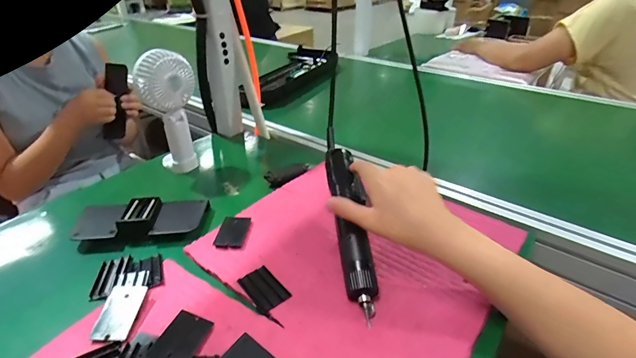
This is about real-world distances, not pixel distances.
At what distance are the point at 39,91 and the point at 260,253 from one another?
0.674 meters

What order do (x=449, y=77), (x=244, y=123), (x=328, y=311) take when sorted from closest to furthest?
(x=328, y=311), (x=244, y=123), (x=449, y=77)

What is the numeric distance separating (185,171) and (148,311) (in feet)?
0.953

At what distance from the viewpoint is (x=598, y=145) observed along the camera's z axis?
0.910 m

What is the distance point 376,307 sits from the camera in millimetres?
366

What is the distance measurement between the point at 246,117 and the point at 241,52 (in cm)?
14.5

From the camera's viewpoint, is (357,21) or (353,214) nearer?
(353,214)

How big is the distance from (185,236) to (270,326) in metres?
0.187

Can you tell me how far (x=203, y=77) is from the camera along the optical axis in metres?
0.675

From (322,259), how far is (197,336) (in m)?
0.157

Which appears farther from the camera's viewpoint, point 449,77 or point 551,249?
point 449,77

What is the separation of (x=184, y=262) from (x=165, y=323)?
0.280 ft

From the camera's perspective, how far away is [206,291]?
0.388m

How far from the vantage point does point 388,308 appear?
366mm

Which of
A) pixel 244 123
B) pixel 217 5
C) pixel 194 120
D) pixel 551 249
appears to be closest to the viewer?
pixel 551 249

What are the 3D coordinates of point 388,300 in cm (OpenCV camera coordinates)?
(7.5, 12.8, 37.7)

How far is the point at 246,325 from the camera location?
346 millimetres

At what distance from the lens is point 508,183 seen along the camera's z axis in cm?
115.1

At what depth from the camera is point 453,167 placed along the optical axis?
125.7 cm

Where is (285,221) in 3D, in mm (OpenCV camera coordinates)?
(-44, 58, 483)

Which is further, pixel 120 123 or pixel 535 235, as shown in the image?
pixel 120 123

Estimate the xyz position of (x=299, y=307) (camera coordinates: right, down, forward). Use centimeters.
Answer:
(-1.9, 13.3, 36.8)

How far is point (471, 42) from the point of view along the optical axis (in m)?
1.341
